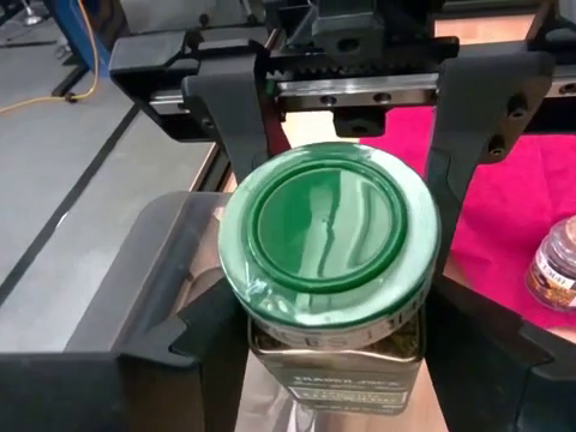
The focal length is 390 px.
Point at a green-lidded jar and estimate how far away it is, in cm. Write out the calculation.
Location: (329, 228)
Edges: (219, 246), (438, 246)
Size in pixels = 438 - 219 = 219 px
True size ~ 4.5 cm
Depth = focal length * true size / size in pixels = 390 * 4.5 / 219 = 8.0 cm
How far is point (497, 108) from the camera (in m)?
0.116
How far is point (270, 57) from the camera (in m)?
0.145
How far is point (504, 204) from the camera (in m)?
0.273
